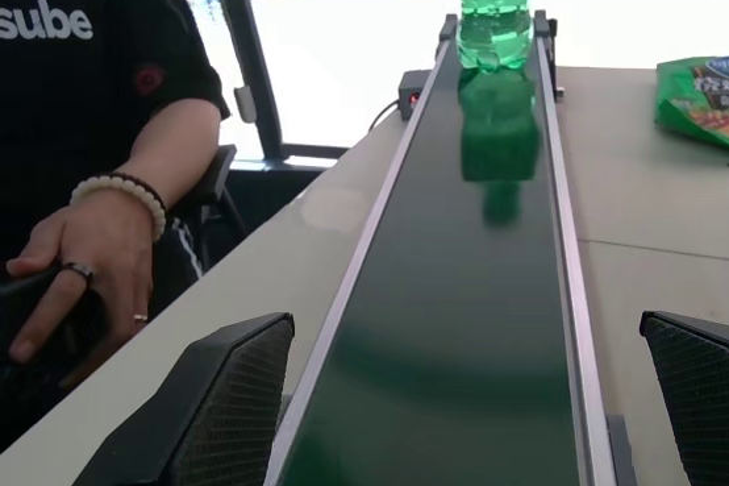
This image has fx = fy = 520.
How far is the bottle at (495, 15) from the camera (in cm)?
42.7
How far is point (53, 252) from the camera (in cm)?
39.2
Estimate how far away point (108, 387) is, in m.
0.282
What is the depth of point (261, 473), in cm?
8.5
